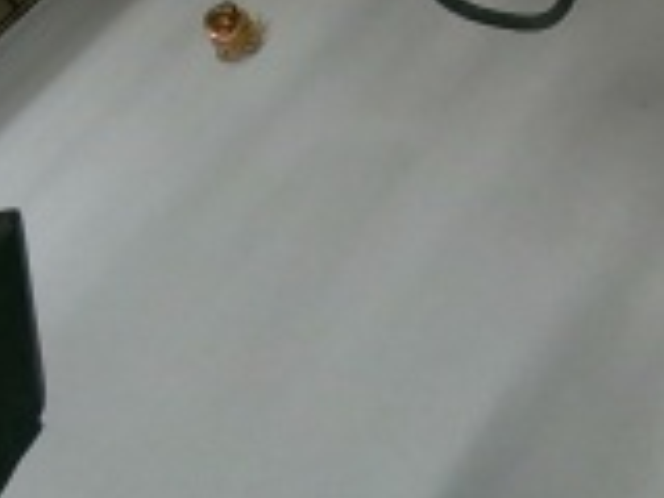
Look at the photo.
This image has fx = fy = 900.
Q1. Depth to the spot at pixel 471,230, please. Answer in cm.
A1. 18 cm

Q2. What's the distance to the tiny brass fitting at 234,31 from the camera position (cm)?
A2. 22 cm

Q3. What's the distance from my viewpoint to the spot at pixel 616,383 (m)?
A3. 0.16 m

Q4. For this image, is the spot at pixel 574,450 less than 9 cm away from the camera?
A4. no

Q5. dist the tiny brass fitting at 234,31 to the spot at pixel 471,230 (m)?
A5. 0.08 m

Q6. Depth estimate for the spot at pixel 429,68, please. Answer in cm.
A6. 21 cm

